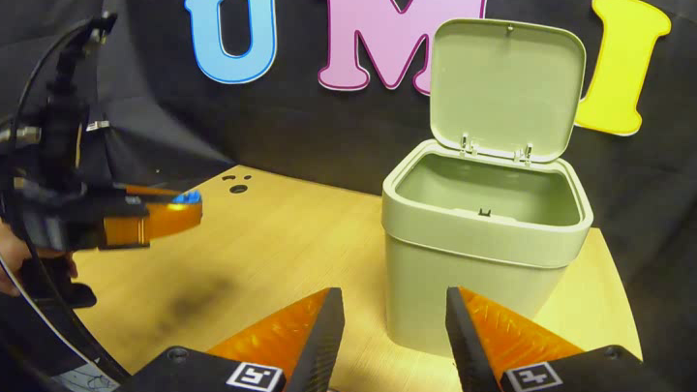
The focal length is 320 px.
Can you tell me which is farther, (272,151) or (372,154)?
(272,151)

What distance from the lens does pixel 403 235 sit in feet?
0.910

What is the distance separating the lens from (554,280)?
22.9cm

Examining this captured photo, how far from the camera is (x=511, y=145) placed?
1.199 ft

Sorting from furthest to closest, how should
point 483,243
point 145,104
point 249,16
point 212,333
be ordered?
point 145,104 > point 249,16 > point 212,333 > point 483,243

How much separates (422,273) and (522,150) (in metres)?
0.231

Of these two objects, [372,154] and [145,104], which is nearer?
[372,154]

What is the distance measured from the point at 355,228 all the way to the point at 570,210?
1.589 feet

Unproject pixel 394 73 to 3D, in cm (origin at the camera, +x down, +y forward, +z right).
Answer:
(-26.0, 53.4, 8.2)

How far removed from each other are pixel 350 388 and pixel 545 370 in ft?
1.203

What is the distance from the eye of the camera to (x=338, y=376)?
36.1cm

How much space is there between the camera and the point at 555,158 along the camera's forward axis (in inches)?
13.28

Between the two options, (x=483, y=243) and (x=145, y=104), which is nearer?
(x=483, y=243)

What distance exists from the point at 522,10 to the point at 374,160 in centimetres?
49.2

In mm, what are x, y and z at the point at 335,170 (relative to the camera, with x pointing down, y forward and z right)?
(-75, 821, -35)

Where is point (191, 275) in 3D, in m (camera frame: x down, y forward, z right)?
(0.188, 0.550, -0.321)

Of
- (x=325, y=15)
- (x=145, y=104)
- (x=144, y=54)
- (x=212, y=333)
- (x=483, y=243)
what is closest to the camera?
(x=483, y=243)

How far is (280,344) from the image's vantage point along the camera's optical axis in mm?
104

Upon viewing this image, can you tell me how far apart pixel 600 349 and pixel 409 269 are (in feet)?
0.772

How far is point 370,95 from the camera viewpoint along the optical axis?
0.590 metres

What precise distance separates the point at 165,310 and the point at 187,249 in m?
0.201

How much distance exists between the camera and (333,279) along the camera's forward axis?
550 mm

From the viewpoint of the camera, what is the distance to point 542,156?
1.143 feet
